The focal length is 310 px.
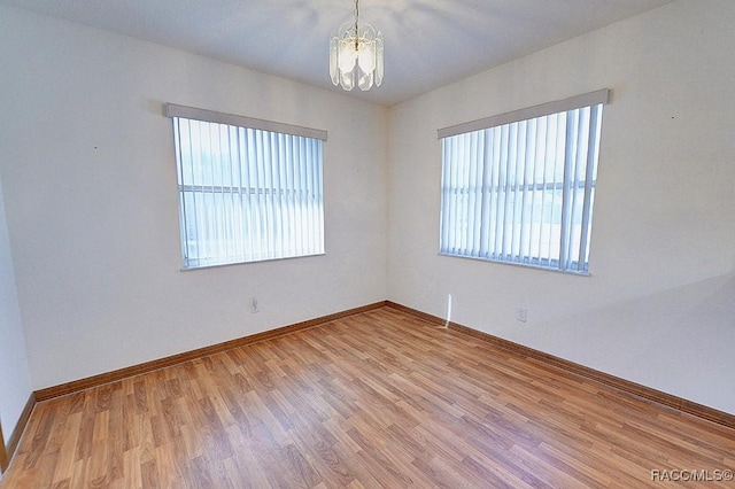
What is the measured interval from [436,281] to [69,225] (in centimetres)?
321

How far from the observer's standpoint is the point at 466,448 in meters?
1.67

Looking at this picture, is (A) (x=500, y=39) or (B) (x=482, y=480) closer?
(B) (x=482, y=480)

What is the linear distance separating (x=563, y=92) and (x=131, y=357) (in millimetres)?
3947

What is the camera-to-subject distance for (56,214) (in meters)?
2.10

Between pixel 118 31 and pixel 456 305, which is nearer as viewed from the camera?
pixel 118 31

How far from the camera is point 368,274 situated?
3949 mm

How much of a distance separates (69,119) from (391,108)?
9.98 ft

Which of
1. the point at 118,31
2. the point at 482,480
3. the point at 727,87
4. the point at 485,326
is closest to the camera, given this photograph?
the point at 482,480

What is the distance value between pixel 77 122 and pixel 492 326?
3.71m

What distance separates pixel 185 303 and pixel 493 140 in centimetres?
311

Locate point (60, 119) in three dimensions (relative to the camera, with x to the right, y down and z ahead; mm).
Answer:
(-2065, -838, 2076)

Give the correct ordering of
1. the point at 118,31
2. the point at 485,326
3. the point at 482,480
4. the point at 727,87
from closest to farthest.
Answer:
the point at 482,480 → the point at 727,87 → the point at 118,31 → the point at 485,326

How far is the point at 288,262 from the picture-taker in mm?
3244

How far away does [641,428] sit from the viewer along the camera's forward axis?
71.5 inches

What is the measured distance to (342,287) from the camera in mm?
3711

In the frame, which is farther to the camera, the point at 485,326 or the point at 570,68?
the point at 485,326

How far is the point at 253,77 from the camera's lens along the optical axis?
2.85 m

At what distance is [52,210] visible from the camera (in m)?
2.08

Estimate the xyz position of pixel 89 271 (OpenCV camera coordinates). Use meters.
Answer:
(-2.01, 0.19, 2.23)

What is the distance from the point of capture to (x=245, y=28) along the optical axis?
217cm

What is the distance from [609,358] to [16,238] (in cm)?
414

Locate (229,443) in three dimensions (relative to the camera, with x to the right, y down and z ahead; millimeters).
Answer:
(-772, 1111, 1723)
